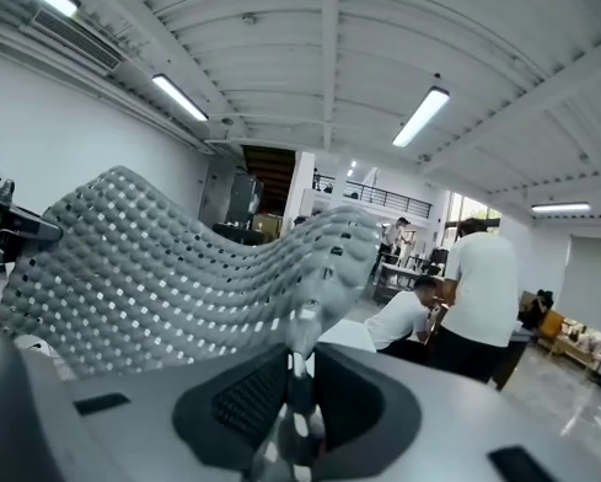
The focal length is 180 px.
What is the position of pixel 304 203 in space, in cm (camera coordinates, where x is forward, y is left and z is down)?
(480.6, -9.4, -98.0)

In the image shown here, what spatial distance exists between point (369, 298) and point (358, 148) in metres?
2.825

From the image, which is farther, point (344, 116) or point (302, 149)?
point (302, 149)

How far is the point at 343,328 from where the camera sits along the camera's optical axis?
1.066m

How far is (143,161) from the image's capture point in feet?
8.761

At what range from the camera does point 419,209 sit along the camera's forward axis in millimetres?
4886

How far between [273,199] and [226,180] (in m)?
1.405

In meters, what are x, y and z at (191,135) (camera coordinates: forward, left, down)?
(3.043, 2.099, -2.031)

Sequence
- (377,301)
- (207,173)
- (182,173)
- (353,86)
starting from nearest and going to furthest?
1. (353,86)
2. (377,301)
3. (182,173)
4. (207,173)

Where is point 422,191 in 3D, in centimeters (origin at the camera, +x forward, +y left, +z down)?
(480.1, -356.0, -149.5)

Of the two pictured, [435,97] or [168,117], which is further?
[168,117]

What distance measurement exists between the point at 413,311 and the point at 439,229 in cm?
497.7

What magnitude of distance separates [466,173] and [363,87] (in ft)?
8.954

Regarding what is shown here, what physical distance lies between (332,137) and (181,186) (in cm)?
335.6

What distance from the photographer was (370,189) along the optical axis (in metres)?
4.990

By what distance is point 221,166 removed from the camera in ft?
14.560

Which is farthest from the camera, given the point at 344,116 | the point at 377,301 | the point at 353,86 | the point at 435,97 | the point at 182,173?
the point at 182,173

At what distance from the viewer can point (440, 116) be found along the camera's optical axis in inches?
66.44

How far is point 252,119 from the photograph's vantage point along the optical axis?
2.903m

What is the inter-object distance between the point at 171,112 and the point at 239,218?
7.707 feet

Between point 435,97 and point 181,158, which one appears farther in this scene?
point 181,158

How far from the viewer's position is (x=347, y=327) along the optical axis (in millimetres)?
1082

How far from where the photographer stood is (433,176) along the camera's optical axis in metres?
3.065
